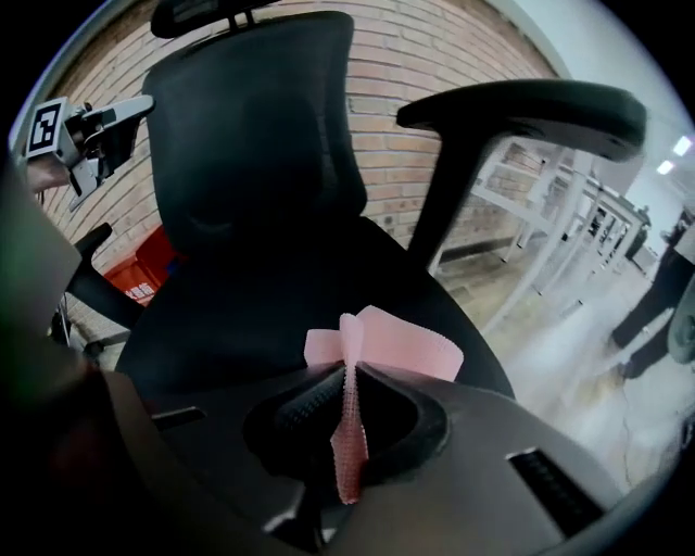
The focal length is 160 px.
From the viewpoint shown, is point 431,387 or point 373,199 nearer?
point 431,387

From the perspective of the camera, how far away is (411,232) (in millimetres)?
744

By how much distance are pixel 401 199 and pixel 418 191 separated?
88 mm

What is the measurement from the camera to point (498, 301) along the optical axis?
720mm

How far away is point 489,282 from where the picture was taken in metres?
0.81

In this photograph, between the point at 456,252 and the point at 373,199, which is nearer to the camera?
the point at 373,199

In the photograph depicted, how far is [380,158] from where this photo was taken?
49.3 centimetres

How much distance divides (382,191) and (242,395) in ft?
2.21

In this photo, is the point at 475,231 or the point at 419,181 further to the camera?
the point at 475,231

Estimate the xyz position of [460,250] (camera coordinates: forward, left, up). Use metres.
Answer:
(0.930, -0.726, 0.181)

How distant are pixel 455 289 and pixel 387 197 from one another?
23.70 inches

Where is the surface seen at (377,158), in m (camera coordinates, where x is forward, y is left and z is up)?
(0.491, -0.101, 0.418)

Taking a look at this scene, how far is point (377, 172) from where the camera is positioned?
52.5 centimetres

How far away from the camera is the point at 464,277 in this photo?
2.772 ft

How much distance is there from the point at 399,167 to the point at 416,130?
155 mm

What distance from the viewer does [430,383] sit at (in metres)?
0.07

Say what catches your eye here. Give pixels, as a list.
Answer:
- pink cloth [388, 339]

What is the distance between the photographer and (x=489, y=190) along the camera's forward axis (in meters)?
0.37
